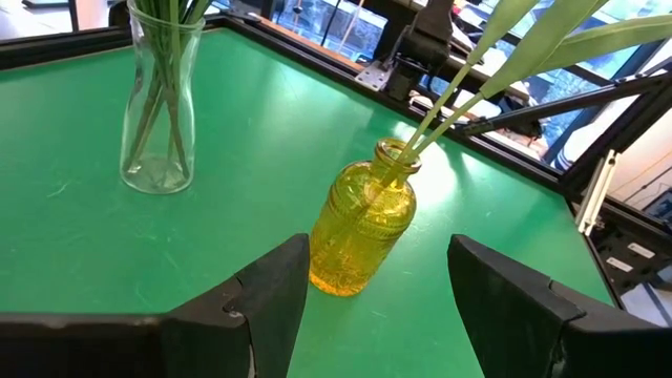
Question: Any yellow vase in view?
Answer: Yes.

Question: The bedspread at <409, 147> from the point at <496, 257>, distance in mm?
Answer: Not in the image.

